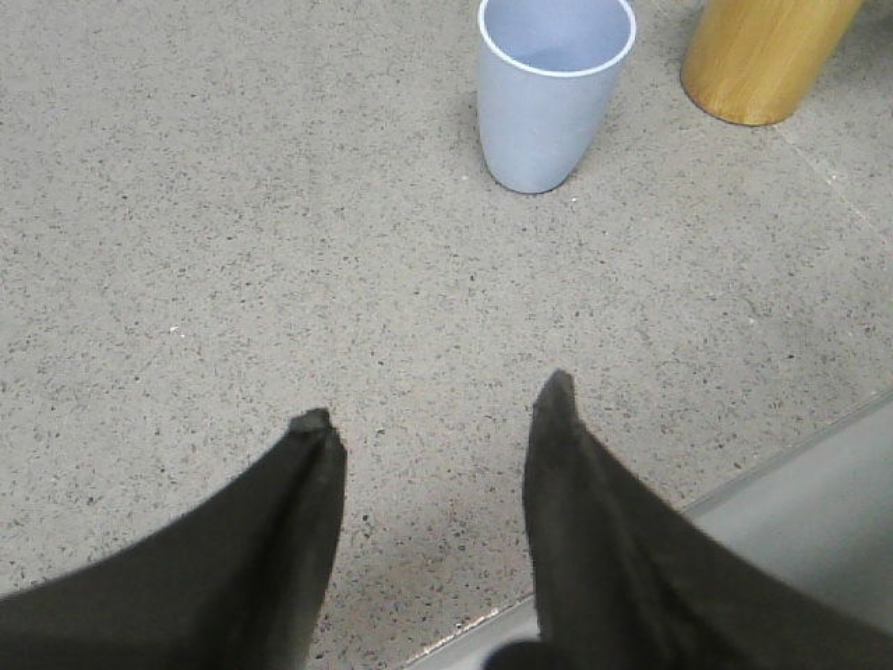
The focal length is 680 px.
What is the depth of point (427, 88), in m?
0.462
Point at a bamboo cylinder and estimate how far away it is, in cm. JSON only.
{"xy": [758, 55], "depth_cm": 40.8}
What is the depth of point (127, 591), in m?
0.066
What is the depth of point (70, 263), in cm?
38.7
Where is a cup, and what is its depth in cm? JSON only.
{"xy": [550, 59], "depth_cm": 39.8}
